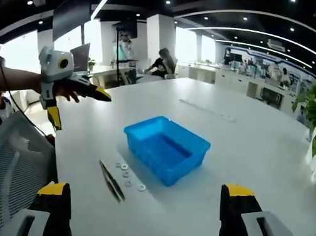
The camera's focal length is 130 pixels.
> What's the camera depth reading for the surface at (x=149, y=199)?
A: 36.3 cm B: 19.3 cm
B: 19.3 cm
> Quick one: depth of the surface at (x=258, y=141)?
A: 34.4 cm B: 23.4 cm
A: 34.4 cm
> how much farther is the surface at (x=154, y=28) compared to the surface at (x=228, y=177)
A: 72.9 cm B: 331.6 cm C: 155.5 cm D: 34.2 cm
B: 331.6 cm
> How much depth separates the surface at (x=92, y=62) from the surface at (x=236, y=37)?
A: 150.0 cm B: 480.6 cm C: 268.5 cm D: 860.3 cm
A: 150.0 cm
